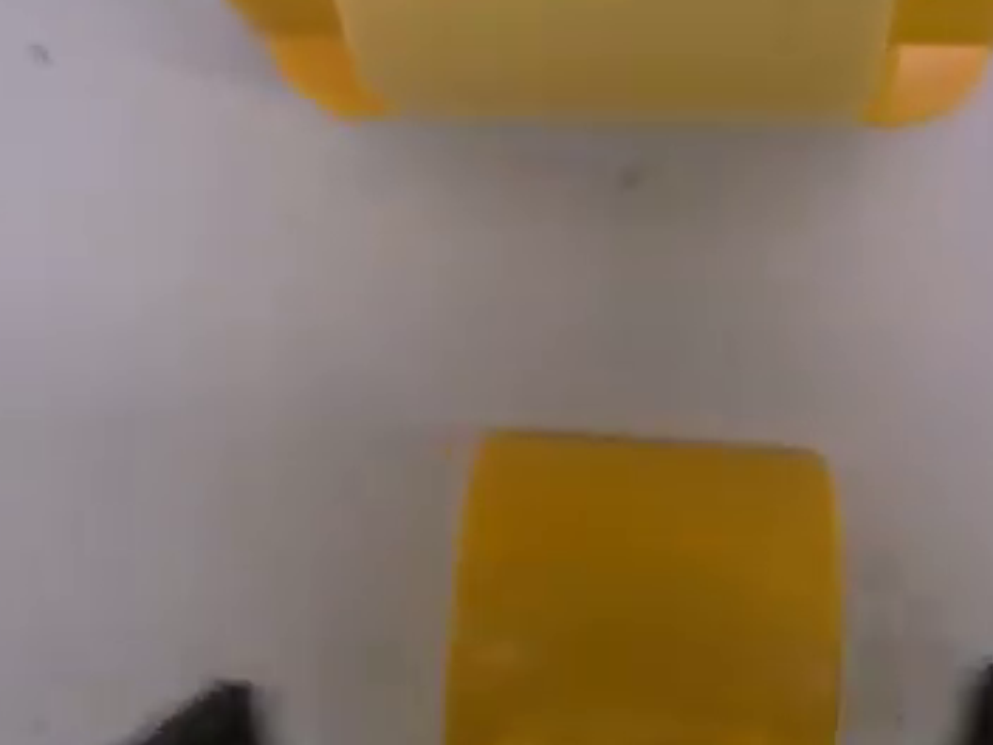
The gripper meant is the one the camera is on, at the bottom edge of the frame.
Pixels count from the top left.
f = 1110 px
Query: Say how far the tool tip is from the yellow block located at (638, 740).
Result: 0.5 inches
